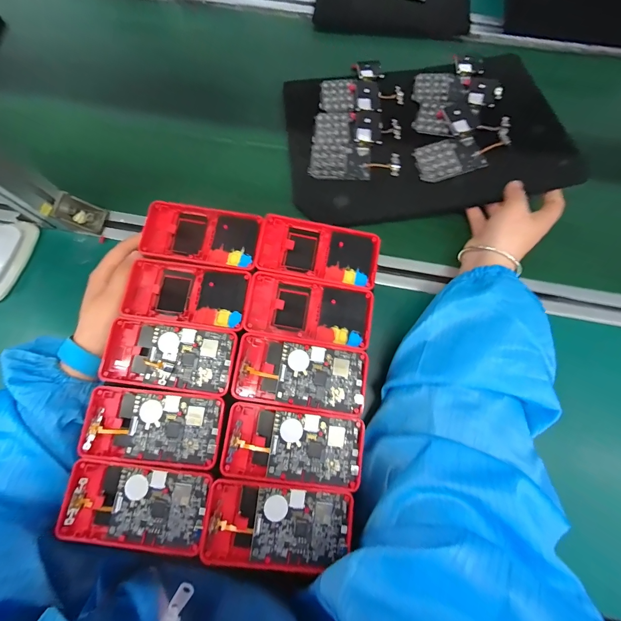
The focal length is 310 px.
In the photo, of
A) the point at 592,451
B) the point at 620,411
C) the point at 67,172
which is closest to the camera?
the point at 67,172

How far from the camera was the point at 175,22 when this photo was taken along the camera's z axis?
21.41 inches

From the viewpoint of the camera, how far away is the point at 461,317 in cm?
29.0

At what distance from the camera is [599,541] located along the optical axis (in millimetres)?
907

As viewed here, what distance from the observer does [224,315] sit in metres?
0.302

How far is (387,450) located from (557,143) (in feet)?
1.378

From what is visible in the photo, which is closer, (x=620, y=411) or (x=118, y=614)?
(x=118, y=614)

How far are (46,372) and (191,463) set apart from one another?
6.45 inches

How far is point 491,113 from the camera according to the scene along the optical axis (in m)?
0.407

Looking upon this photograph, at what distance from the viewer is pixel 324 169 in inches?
16.15

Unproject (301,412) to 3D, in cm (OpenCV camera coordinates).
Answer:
(-0.9, 9.3, 27.9)

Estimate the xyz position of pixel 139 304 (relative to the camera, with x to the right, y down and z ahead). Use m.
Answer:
(-0.171, -0.006, 0.305)

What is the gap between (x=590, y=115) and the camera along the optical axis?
0.456m

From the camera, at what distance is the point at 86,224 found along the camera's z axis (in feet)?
1.323

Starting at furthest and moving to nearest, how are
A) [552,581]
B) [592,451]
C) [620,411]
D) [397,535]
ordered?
[592,451], [620,411], [397,535], [552,581]

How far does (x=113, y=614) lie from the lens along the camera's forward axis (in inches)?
9.80

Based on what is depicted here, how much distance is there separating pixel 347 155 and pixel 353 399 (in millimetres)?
319

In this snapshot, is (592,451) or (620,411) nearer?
(620,411)

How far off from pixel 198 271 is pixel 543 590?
14.33 inches

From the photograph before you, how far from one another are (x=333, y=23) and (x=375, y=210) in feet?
1.177

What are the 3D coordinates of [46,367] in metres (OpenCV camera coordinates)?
(-0.252, 0.054, 0.292)

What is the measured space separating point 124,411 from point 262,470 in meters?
0.136
